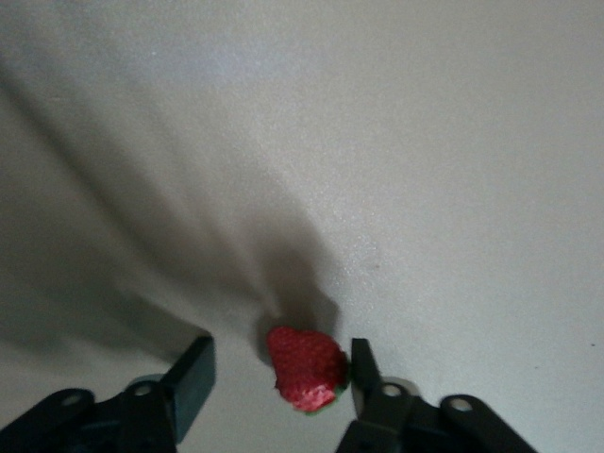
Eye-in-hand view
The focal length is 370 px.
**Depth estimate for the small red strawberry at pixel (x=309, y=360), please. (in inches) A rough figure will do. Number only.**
5

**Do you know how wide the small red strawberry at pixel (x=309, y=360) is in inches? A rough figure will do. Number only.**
1

